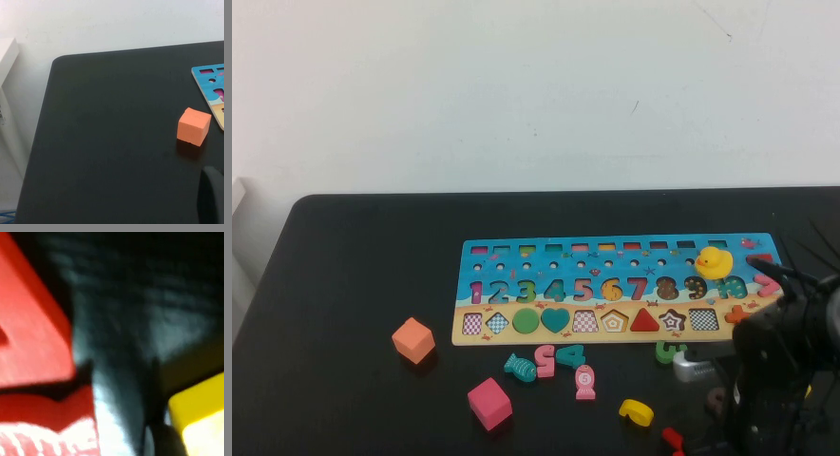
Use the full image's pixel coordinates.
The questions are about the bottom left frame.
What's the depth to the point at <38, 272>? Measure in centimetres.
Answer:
~9.4 cm.
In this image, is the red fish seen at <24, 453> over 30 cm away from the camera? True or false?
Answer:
False.
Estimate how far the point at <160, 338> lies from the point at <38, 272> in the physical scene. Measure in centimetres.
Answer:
~3.3 cm.
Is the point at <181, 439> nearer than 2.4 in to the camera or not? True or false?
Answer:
False.
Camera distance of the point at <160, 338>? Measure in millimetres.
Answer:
~107 mm.
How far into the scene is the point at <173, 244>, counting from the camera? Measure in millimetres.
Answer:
~95 mm.
